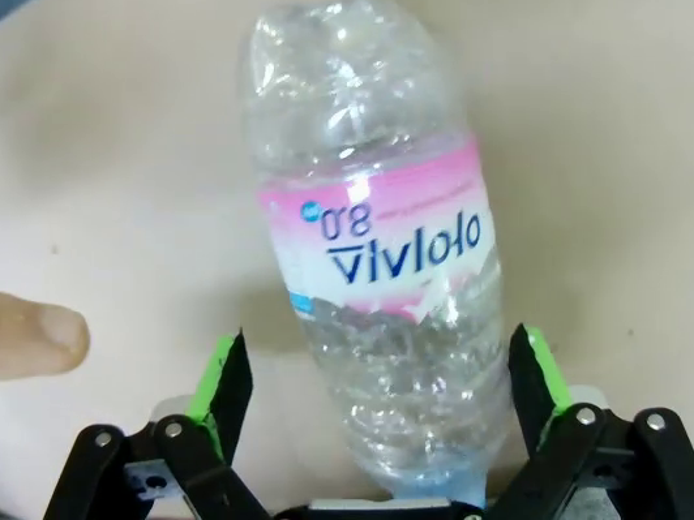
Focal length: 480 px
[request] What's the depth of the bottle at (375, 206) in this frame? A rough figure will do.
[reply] That's 10 centimetres.
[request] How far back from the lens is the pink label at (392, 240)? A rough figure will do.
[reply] Its depth is about 10 centimetres.
